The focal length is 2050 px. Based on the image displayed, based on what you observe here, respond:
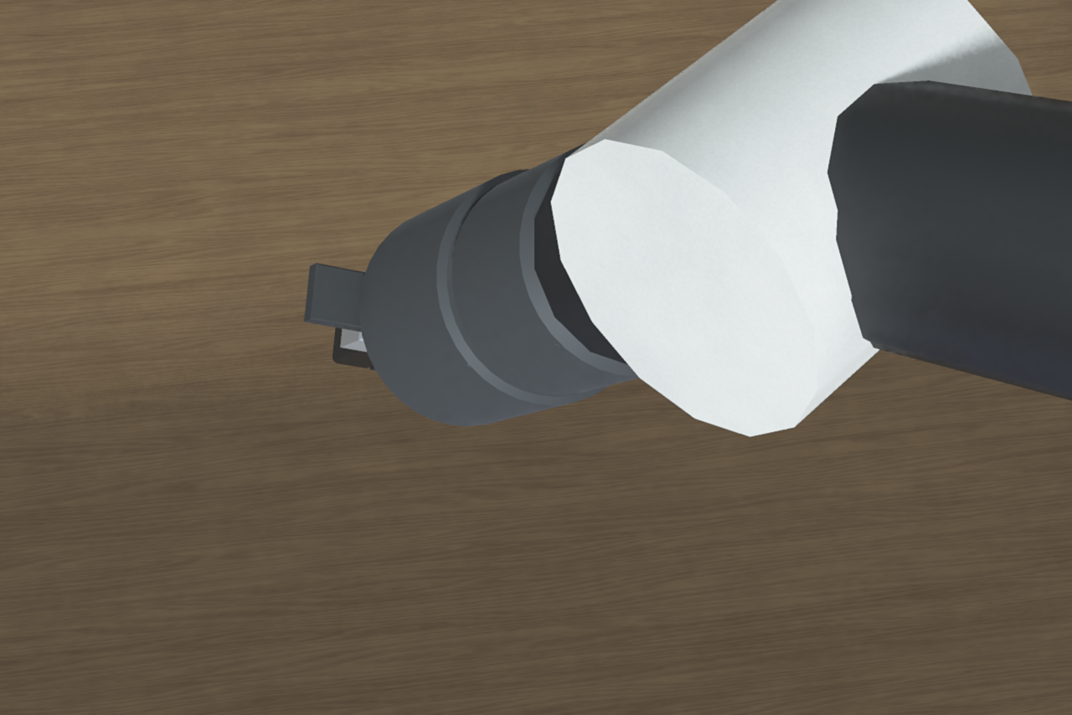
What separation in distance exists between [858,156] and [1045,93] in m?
1.939

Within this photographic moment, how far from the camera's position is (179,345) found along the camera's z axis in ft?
6.563

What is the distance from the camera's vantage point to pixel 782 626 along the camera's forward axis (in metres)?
1.807

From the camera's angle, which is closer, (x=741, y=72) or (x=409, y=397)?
(x=741, y=72)

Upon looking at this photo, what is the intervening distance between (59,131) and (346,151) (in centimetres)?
30.8

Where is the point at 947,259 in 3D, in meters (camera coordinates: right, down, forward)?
(0.075, -0.018, 0.372)

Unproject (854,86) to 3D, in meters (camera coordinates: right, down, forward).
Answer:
(0.063, -0.053, 0.402)

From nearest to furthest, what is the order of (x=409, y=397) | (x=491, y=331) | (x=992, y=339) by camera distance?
(x=992, y=339)
(x=491, y=331)
(x=409, y=397)

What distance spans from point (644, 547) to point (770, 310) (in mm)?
1475

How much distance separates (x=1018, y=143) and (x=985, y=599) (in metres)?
1.514

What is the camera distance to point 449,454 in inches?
75.65

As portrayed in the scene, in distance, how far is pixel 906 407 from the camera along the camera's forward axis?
1965 millimetres

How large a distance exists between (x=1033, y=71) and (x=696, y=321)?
1.950 m

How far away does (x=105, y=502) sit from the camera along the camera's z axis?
6.168 feet

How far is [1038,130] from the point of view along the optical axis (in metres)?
0.371

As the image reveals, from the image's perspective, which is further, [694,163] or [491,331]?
[491,331]

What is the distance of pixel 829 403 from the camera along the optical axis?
1.967 metres

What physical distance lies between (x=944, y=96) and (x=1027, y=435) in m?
1.607

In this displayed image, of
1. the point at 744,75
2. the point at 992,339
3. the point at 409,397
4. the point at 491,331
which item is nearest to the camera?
the point at 992,339

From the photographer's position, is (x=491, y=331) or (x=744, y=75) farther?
(x=491, y=331)

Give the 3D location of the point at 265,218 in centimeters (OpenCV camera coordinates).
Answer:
(-27.8, -14.3, 211.0)

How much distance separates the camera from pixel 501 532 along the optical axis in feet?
6.123

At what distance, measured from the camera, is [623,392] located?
6.469 feet
